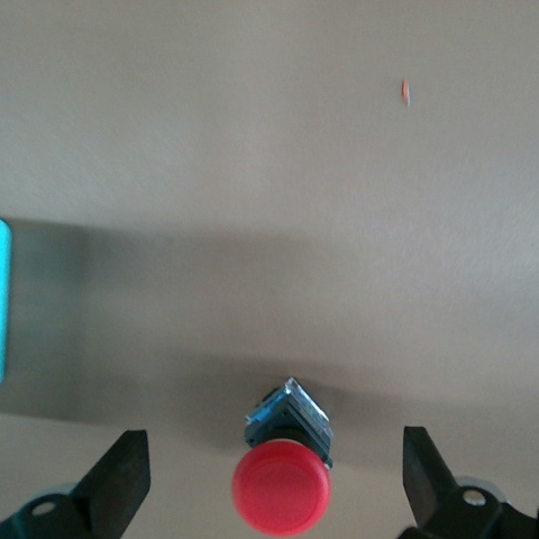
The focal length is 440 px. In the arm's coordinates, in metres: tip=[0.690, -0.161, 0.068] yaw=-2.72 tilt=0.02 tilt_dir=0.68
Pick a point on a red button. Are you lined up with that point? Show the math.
Red button: at (281, 482)
Spot straight below the gripper: (290, 371)
Gap right in the picture ≈ 0.000 m
Gap up in the picture ≈ -0.019 m
Picture right, in the arm's axes = (cos(yaw), sin(yaw)) = (cos(-2.72), sin(-2.72)) = (-0.912, -0.409)
Picture up, in the arm's axes = (-sin(yaw), cos(yaw)) = (0.409, -0.912)
Move = gap right * picture right + gap up * picture up = 0.000 * (-0.912, -0.409) + (-0.019) * (0.409, -0.912) = (-0.008, 0.017) m
Target = tip + move = (0.690, -0.161) + (-0.008, 0.017) = (0.682, -0.144) m
Length of the move = sqrt((-0.008)^2 + 0.017^2) = 0.019 m
Lined up (within 0.02 m)? 0.019 < 0.02, so yes
